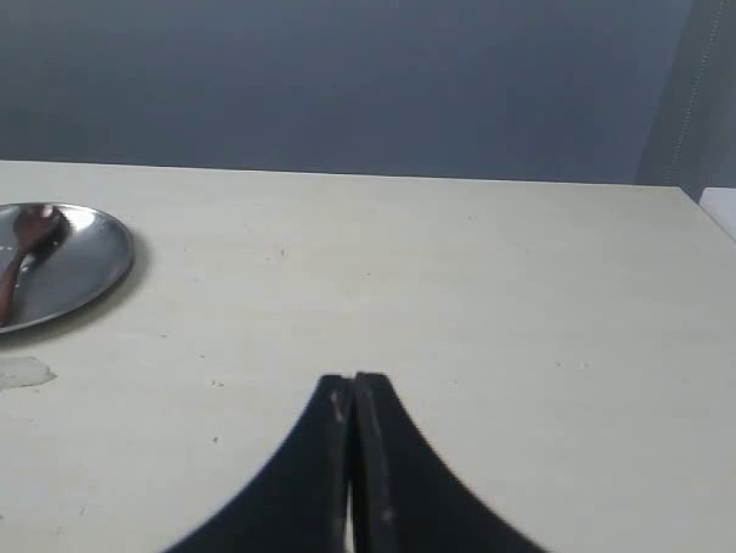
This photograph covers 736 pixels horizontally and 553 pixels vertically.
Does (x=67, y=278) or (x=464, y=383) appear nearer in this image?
(x=464, y=383)

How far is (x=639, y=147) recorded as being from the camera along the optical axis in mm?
974

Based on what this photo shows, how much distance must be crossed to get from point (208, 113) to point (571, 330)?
24.93 inches

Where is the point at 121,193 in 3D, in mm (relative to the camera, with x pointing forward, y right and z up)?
(634, -262, 89)

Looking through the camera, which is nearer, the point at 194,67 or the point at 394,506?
the point at 394,506

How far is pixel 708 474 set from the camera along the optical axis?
0.369 metres

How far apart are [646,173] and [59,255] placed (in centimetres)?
88.3

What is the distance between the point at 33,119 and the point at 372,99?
49.9 cm

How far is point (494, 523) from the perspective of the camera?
2.82 inches

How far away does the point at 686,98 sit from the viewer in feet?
2.964

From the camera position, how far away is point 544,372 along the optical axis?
435 millimetres

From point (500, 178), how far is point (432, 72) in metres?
0.213

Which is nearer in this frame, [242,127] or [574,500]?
[574,500]

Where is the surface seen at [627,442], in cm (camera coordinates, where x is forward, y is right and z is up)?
(38.6, 16.3, -10.4)

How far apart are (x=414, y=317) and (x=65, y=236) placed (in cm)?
32.6

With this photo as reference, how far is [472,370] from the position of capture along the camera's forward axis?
0.432 meters

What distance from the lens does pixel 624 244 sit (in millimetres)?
589

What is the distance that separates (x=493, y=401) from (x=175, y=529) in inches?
8.30

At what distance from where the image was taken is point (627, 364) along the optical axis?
44.6 cm

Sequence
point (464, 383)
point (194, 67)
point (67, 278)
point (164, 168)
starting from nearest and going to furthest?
point (464, 383)
point (67, 278)
point (164, 168)
point (194, 67)

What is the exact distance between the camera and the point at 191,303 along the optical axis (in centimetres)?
48.2

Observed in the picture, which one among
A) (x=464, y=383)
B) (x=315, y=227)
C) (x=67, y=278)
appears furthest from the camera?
(x=315, y=227)

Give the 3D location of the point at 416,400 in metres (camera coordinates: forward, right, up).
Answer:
(0.406, 0.033, -0.083)
